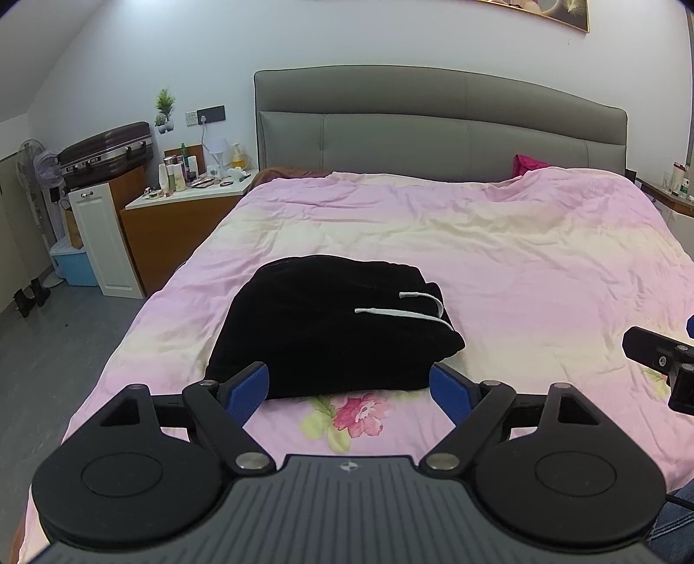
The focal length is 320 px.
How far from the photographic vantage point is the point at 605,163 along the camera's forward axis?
48.13 inches

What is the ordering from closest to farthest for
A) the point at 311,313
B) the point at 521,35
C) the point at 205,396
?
the point at 205,396
the point at 311,313
the point at 521,35

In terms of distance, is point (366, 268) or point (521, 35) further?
point (521, 35)

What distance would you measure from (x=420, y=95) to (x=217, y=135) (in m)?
1.114

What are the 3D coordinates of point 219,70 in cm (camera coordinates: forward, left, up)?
(135.9, 72.0, 119.3)

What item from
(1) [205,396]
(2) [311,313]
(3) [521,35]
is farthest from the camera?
(3) [521,35]

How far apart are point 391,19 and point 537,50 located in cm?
77.4

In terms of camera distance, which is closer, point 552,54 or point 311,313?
point 311,313

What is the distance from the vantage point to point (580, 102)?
44.51 inches

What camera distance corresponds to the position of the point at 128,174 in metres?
1.407

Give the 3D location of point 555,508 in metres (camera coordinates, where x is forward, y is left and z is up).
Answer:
(0.040, -0.037, -0.040)

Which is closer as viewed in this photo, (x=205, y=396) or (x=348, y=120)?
(x=205, y=396)

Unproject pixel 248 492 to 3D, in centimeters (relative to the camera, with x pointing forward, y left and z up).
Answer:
(5.0, 1.9, -3.8)

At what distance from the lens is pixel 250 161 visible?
1643 millimetres

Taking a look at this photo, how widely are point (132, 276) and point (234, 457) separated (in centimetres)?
197.7

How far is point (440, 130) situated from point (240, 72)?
109.2 cm

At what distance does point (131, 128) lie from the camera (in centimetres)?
135.2

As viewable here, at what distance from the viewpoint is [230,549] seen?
3.6cm

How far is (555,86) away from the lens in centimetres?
120.3

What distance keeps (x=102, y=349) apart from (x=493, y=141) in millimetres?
2145

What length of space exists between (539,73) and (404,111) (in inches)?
31.91

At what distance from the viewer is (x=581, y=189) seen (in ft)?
2.840

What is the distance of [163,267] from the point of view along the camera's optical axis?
1.508 m
